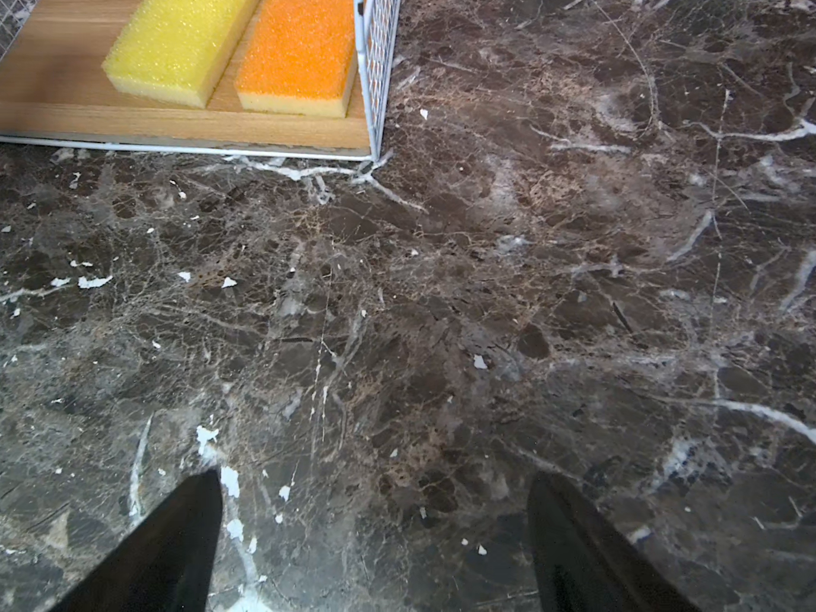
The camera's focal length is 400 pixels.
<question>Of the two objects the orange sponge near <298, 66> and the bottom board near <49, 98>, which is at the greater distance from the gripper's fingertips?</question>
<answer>bottom board</answer>
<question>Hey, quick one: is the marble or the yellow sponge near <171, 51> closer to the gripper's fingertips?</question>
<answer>marble</answer>
